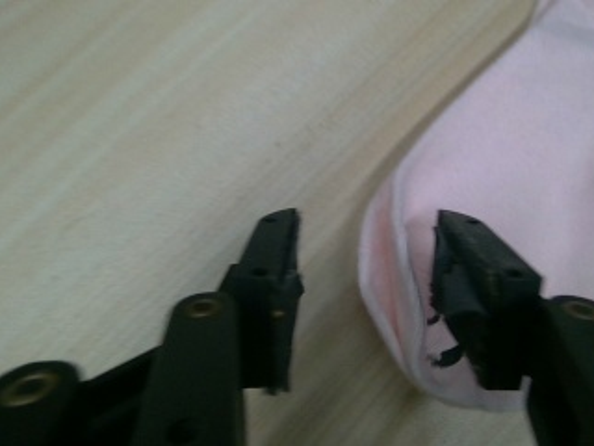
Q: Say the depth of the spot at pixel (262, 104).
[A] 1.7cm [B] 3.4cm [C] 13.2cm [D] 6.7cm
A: [C] 13.2cm
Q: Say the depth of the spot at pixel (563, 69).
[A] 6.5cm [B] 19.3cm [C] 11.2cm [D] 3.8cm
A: [C] 11.2cm
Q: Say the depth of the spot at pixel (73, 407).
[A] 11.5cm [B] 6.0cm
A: [B] 6.0cm
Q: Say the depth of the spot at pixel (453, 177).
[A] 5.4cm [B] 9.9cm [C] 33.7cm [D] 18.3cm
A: [B] 9.9cm
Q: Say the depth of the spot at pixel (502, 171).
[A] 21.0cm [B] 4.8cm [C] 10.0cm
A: [C] 10.0cm
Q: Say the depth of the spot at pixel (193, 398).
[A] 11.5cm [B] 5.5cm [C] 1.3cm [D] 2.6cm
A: [B] 5.5cm
